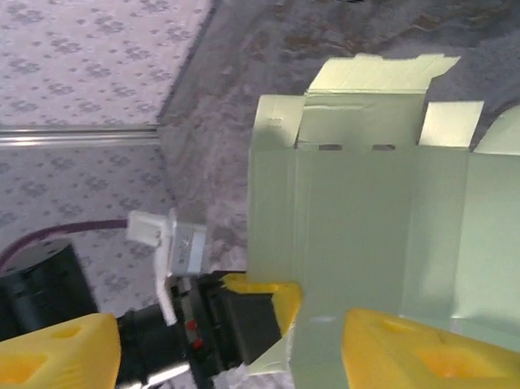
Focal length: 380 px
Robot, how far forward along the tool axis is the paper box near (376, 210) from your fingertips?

7.7 in

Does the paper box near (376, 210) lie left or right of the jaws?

right

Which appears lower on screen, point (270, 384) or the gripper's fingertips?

point (270, 384)

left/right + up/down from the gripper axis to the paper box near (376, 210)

right: 4.7 in; down: 2.9 in

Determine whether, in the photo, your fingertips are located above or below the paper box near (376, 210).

below

